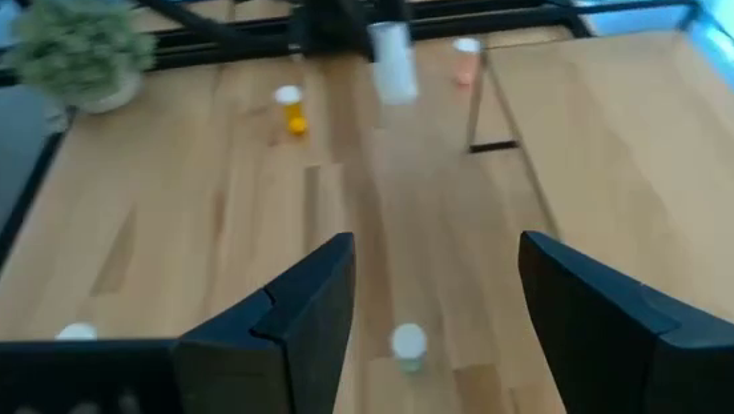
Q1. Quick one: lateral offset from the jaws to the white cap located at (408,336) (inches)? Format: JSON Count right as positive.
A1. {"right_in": -0.3}

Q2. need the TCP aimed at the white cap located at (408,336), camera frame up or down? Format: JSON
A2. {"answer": "down"}

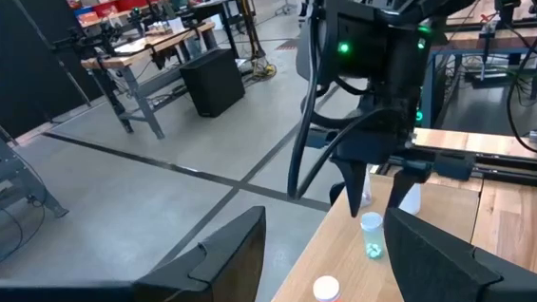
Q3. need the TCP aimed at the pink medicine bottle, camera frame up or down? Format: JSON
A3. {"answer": "down"}

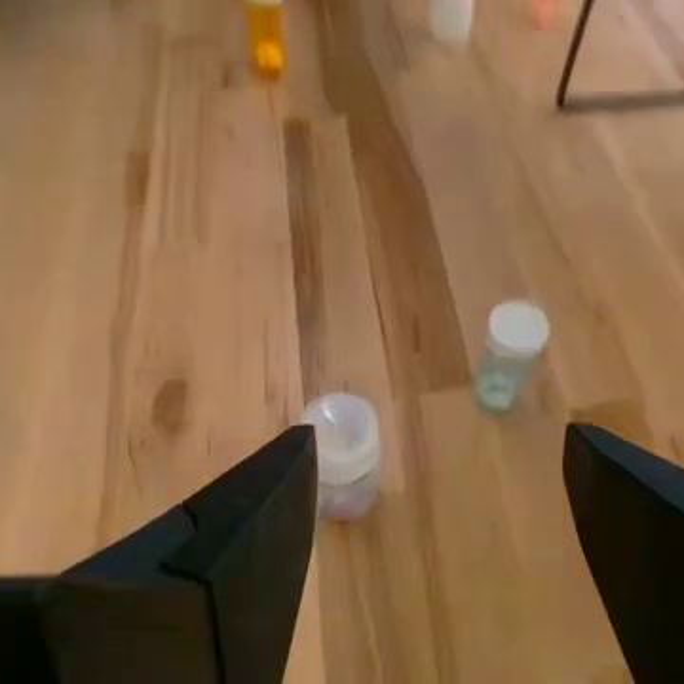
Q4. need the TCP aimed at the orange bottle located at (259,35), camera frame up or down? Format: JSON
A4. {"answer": "up"}

